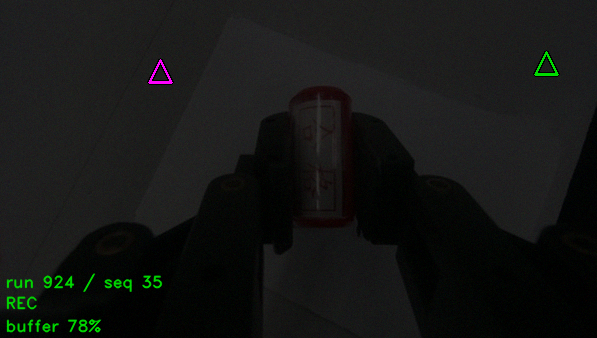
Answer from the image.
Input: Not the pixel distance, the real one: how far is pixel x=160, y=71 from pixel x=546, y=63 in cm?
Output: 17.9 centimetres
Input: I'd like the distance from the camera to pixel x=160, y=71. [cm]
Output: 14.3 centimetres
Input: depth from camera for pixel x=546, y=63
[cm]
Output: 14.0 centimetres
